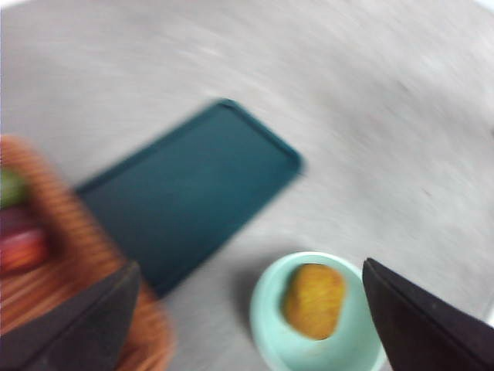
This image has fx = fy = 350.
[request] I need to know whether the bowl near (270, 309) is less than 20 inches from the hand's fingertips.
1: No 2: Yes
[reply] 2
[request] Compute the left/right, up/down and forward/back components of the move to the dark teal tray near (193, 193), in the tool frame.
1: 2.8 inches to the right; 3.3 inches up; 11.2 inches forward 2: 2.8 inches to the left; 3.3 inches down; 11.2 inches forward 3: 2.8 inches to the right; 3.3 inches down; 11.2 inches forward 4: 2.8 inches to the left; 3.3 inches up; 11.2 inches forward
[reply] 2
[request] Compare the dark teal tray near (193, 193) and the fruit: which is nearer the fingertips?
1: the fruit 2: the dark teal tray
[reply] 1
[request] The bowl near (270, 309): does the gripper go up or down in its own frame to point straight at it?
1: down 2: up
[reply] 1
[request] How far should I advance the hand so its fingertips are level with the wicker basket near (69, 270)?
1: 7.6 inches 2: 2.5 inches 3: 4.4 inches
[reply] 1
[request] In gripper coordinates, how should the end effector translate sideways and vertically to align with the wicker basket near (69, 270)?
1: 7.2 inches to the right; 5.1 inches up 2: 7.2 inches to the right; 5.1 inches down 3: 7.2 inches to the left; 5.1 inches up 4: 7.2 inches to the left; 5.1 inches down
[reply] 4
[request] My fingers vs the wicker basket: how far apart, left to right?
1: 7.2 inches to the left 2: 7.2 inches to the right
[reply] 1
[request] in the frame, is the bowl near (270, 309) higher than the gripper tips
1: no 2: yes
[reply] 1
